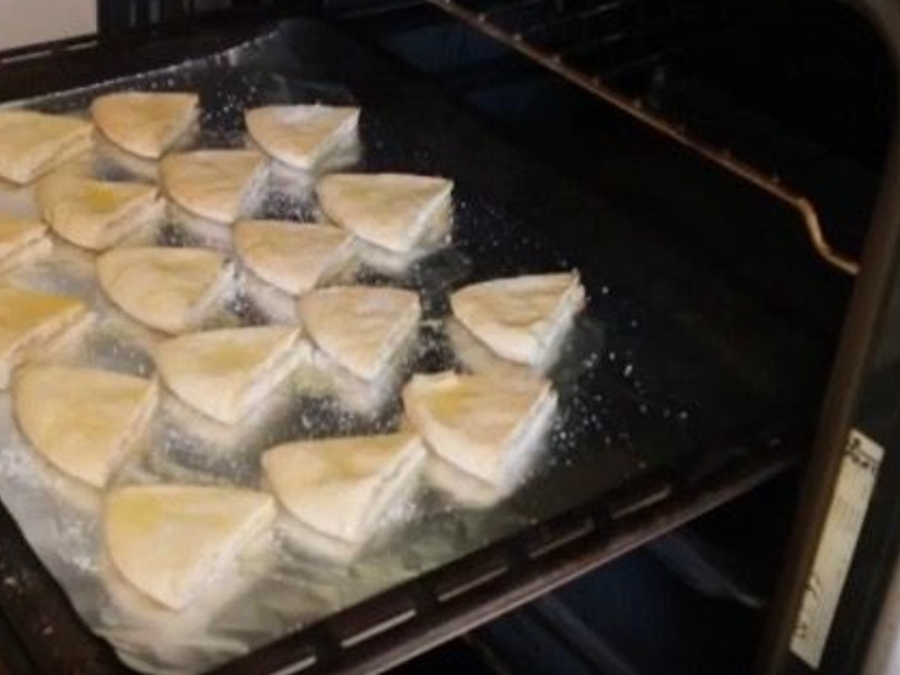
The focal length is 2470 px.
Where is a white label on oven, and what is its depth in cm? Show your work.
Pixel: (837, 545)
Edges: (803, 660), (865, 435)
Span in the image = √((865 - 803)² + (660 - 435)²) = 233 px
Actual span ≈ 10.2 cm
Depth = focal length × actual span / span in the image = 2470 × 10.2 / 233 = 108.1 cm
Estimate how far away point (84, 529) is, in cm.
116.5
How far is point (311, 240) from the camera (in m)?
1.35
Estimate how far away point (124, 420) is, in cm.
121.5
